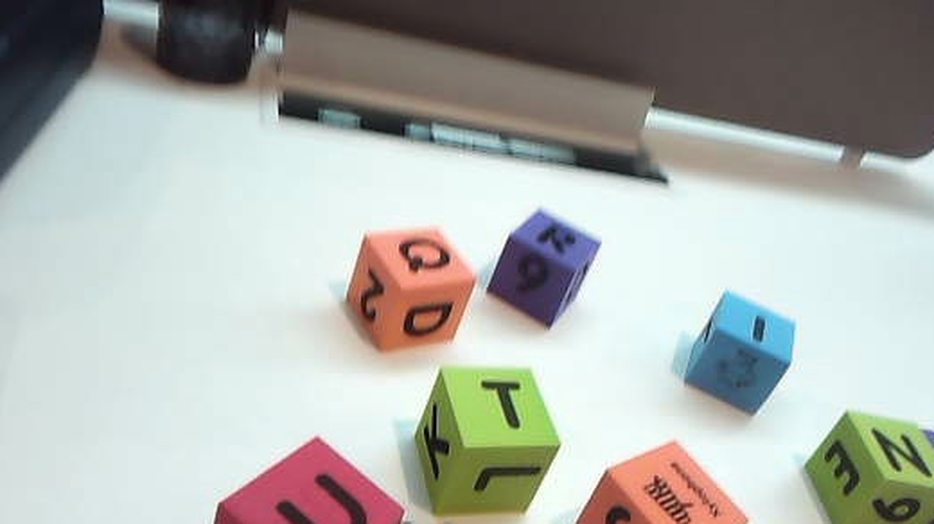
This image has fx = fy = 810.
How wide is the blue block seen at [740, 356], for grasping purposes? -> It's about 52 mm across.
